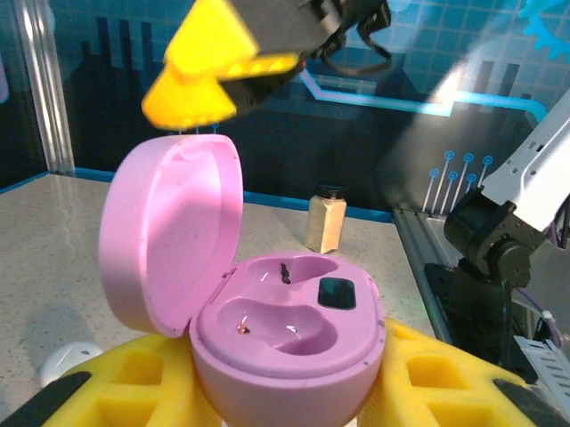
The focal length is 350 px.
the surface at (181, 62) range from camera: 0.154 meters.
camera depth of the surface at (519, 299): 0.474 meters.
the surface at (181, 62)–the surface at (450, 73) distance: 0.593 meters.
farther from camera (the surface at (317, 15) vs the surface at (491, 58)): The surface at (491, 58).
